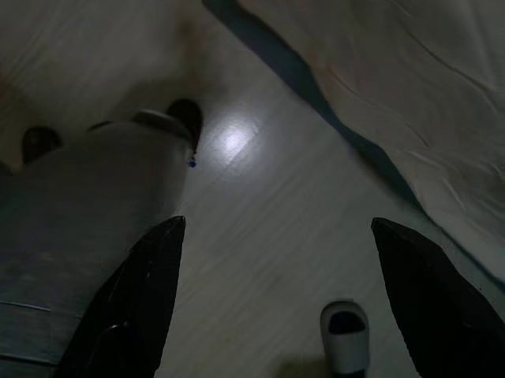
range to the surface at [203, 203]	643 mm
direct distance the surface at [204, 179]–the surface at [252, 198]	103 mm
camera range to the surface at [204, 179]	634 mm
